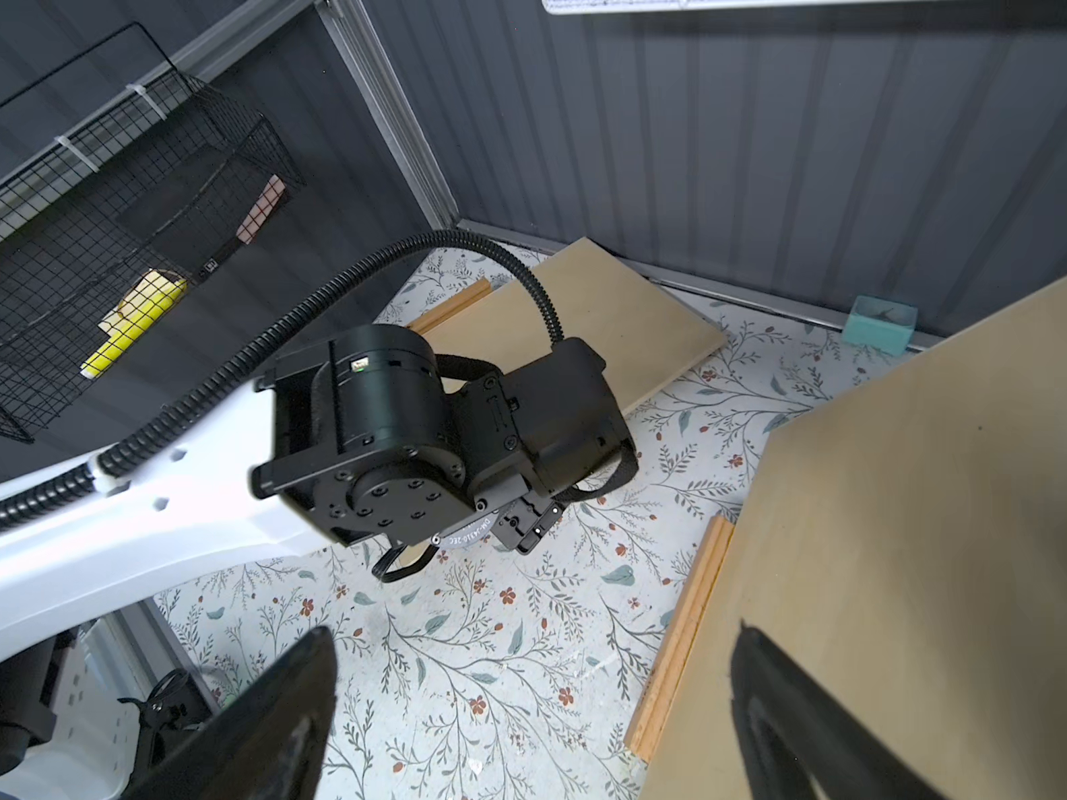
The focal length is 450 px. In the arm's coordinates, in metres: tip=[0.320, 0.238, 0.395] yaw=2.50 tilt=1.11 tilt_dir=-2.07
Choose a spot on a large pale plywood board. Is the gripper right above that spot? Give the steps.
Large pale plywood board: at (964, 557)
Spot straight below the gripper: (654, 725)
Error right in the picture ≈ 0.157 m
Error up in the picture ≈ 0.052 m
Picture right, in the arm's axes = (cos(yaw), sin(yaw)) = (cos(2.50), sin(2.50)) = (-0.801, 0.598)
Picture up, in the arm's axes = (-sin(yaw), cos(yaw)) = (-0.598, -0.801)
Move = error right · picture right + error up · picture up = 0.157 · (-0.801, 0.598) + 0.052 · (-0.598, -0.801) = (-0.157, 0.052) m
New position = tip + move = (0.320, 0.238) + (-0.157, 0.052) = (0.163, 0.290) m
Length of the move = √((-0.157)² + 0.052²) = 0.165 m
Lined up (within 0.02 m)? 0.165 ≥ 0.02, so no
